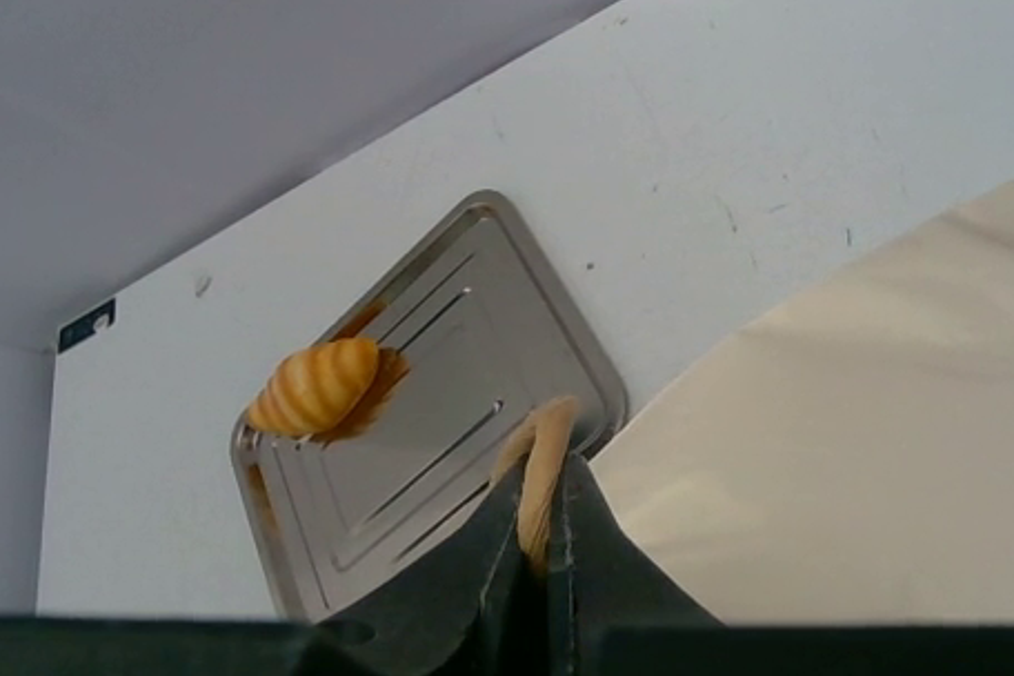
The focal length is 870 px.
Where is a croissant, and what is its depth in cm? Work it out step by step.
Position in the image: (316, 383)
Edge pixels: (279, 435), (351, 339)
Span in pixels = √((351 - 279)² + (435 - 339)²) = 120 px
Physical span ≈ 10.3 cm
Depth = focal length · physical span / span in pixels = 870 · 10.3 / 120 = 74.7 cm
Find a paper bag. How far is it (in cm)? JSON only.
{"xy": [1010, 421], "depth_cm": 46.1}
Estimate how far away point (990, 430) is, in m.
0.464
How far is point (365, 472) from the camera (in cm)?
71.0
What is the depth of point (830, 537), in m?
0.475
